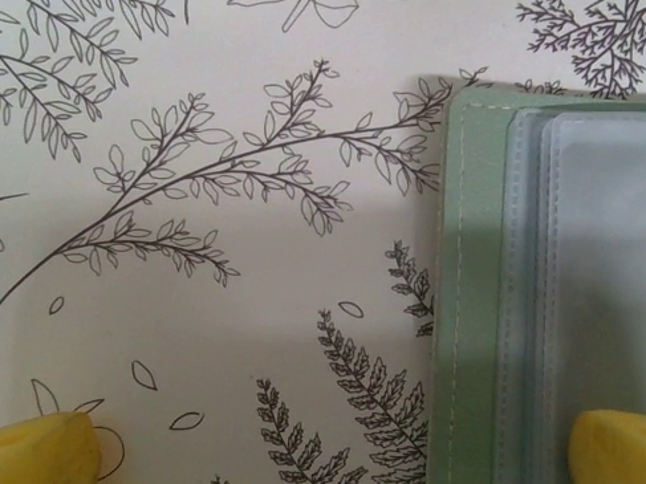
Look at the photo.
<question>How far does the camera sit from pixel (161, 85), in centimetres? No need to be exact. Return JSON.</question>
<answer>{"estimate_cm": 11}</answer>
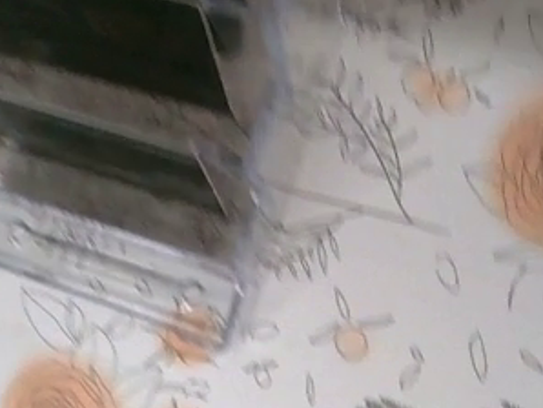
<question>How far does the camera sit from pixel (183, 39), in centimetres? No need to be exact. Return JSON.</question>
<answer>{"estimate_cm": 14}</answer>
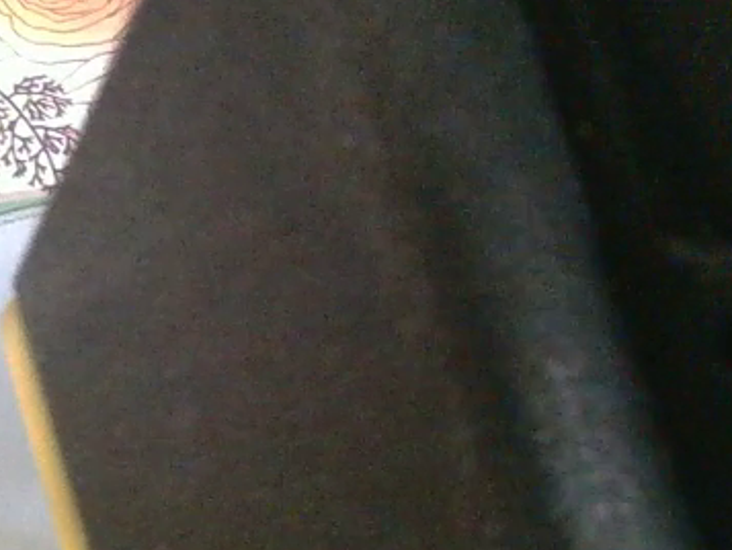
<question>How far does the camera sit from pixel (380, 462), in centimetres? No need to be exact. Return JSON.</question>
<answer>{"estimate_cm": 3}</answer>
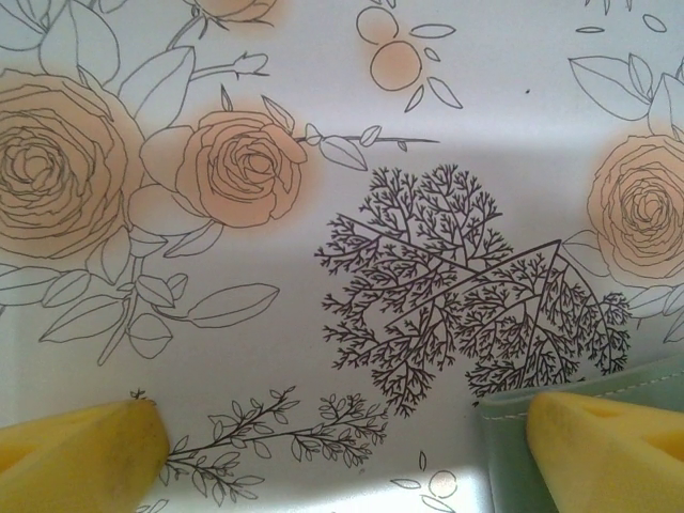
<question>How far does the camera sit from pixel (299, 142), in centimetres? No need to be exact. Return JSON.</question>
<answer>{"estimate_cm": 9}</answer>
